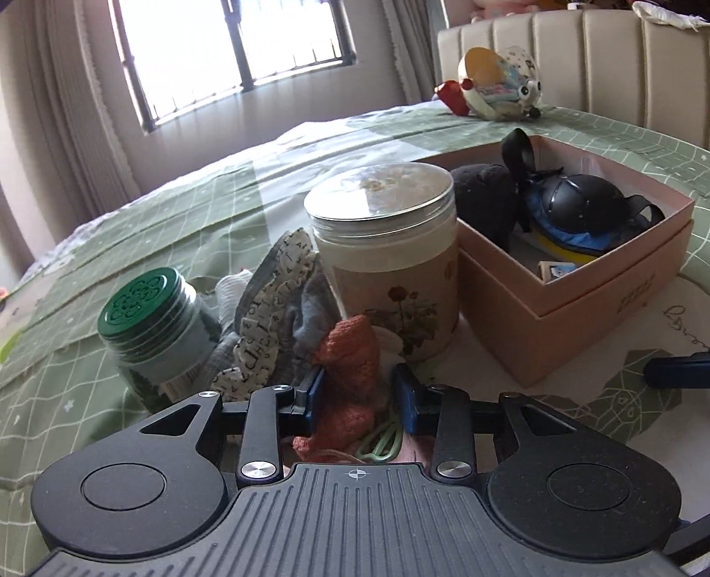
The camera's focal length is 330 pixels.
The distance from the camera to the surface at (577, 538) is 0.03 m.
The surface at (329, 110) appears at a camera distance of 1.85 m.
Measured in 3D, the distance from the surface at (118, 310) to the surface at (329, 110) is 2.05 m.
